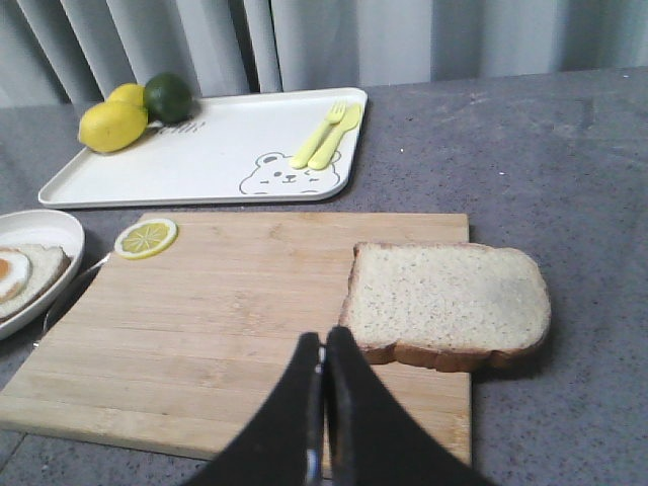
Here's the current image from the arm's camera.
(1) Quick one: tapping the lemon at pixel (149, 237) to move it farther from the brown crust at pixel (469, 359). right or left side, as seen in the image?
Solution: Right
(2) If a depth map placed the lemon at the distance where the brown crust really is, would the mapped distance for the lemon be too high or too low?
Solution: Too low
(3) Suppose the brown crust was accidentally set down in the lemon's spot. To return it, should it go right or left in this view?
Solution: Right
(4) If you read the image row by row starting at the top edge, which of the lemon or the brown crust comes up first?
Solution: The lemon
